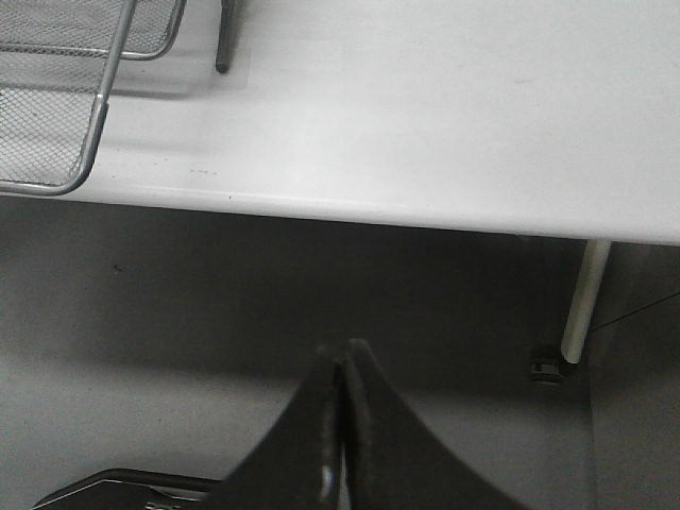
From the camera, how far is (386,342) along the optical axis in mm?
1093

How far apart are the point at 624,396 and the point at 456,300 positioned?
36.6cm

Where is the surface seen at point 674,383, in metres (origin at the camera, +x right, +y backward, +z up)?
(0.428, -0.669, -0.178)

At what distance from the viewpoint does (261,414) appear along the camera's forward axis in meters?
1.05

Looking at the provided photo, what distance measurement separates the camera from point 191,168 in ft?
1.30

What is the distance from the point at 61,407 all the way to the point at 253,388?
388 millimetres

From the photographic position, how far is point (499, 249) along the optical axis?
1.15 m

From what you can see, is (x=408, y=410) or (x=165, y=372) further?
(x=165, y=372)

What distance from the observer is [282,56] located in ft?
1.42

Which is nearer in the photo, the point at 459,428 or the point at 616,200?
the point at 616,200

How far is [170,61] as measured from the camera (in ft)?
1.41

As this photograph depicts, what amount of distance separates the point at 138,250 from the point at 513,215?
38.56 inches

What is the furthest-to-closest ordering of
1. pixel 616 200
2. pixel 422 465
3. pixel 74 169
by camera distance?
pixel 616 200, pixel 74 169, pixel 422 465

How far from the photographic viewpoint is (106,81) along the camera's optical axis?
279 millimetres

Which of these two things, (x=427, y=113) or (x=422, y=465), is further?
(x=427, y=113)

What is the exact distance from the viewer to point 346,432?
90 mm

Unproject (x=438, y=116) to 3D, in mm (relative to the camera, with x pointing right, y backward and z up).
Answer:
(80, -411, 99)

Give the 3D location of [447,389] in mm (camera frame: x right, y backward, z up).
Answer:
(224, -1058, -295)

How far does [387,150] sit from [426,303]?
759mm

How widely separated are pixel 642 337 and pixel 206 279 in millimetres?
825

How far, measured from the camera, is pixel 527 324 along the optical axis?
109.5cm

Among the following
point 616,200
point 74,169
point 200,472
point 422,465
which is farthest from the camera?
point 200,472

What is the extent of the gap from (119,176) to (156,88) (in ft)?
0.26
